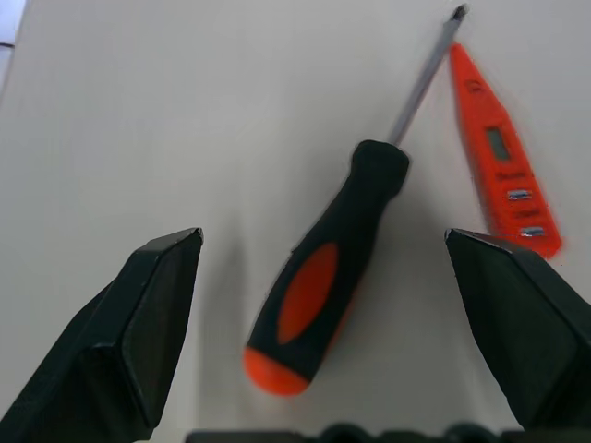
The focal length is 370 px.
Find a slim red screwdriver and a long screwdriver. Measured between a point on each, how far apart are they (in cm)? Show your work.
Slim red screwdriver: at (499, 181), depth ≈ 12.6 cm
Long screwdriver: at (329, 278), depth ≈ 11.0 cm
Offset across the image ≈ 6.9 cm
Depth offset = 12.6 − 11.0 = 1.6 cm
Total distance = √(offset across the image² + depth offset²) = √(6.9² + 1.6²) = 7.1 cm
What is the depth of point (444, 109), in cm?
14.8
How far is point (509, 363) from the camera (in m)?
0.074
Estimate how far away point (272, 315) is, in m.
0.107
